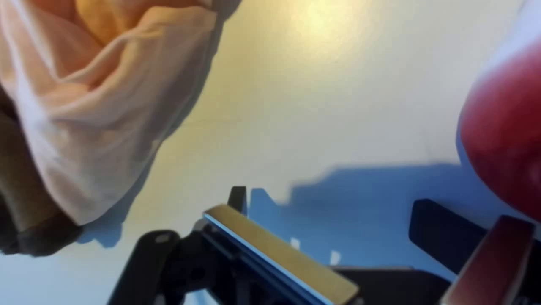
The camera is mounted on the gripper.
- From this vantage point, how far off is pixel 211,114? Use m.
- Approx. 0.179 meters.
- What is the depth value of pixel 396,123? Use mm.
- Approx. 150 millimeters.
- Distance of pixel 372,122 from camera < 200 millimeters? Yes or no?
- Yes.
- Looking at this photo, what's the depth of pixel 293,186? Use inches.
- Approx. 6.8 inches.
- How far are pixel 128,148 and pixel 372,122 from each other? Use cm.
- Approx. 13.3 centimeters.
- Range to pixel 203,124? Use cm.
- Approx. 18.2 centimeters.
